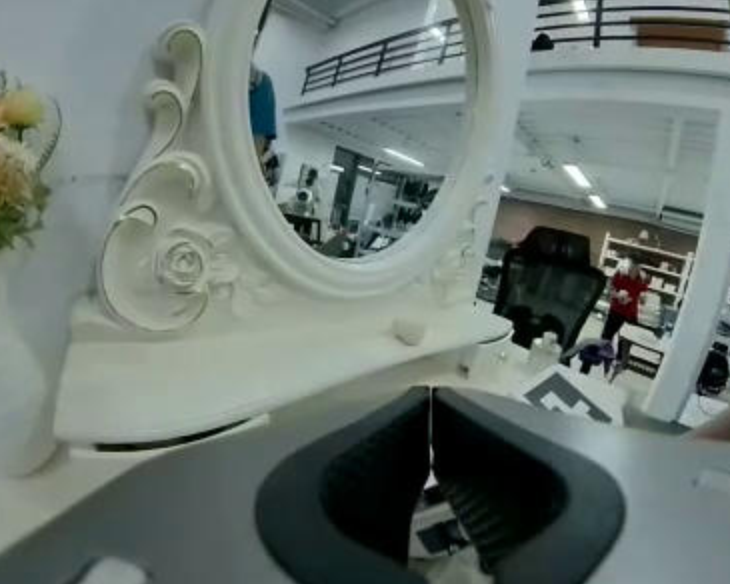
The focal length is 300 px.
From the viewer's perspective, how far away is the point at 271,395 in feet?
0.97

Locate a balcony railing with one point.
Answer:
[687,11]

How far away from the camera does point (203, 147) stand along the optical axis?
0.28 m

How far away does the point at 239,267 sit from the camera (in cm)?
35.5

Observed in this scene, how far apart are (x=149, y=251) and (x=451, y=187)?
20.46 inches

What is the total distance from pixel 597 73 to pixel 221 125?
296.0 centimetres

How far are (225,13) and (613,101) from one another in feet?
9.29

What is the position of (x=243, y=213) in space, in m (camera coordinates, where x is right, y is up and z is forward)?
(-0.136, 0.083, 0.323)

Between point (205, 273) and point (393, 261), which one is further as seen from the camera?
point (393, 261)

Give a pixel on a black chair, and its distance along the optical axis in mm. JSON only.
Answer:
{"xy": [555, 285], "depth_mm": 1230}

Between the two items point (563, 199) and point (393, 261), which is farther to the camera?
point (563, 199)

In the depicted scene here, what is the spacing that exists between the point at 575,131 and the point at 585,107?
957 millimetres

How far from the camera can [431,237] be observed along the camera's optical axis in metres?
0.56

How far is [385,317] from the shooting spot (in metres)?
0.54

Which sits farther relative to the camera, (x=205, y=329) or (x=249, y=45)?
(x=205, y=329)

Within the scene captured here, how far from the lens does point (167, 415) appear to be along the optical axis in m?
0.24

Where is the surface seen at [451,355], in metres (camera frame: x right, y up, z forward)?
(0.166, -0.128, 0.580)

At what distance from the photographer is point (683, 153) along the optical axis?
194.5 centimetres

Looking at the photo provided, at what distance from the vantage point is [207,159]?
0.924ft
